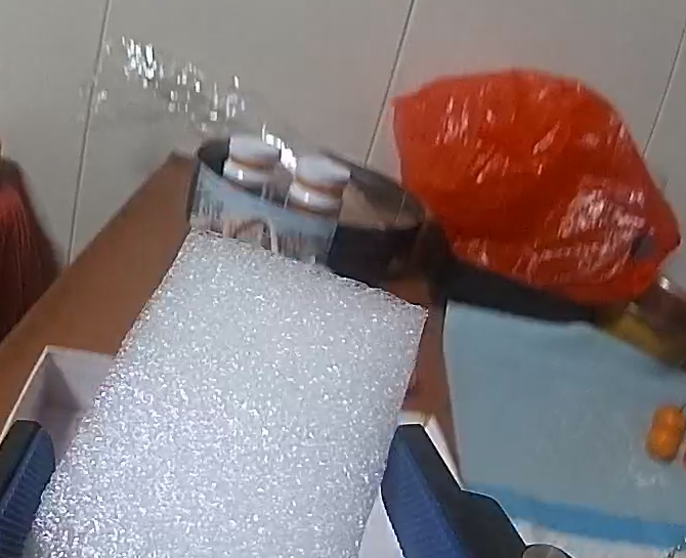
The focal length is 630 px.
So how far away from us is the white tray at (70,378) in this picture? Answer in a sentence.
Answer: I'd say 35.2 centimeters.
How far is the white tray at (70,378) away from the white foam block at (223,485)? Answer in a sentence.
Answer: It's about 29.4 centimeters.
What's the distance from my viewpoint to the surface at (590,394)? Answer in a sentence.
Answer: Its depth is about 59.6 centimeters.
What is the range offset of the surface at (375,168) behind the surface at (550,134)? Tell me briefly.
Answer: By about 25.3 centimeters.
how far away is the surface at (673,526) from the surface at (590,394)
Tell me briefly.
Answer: Straight line: 17.7 centimeters.
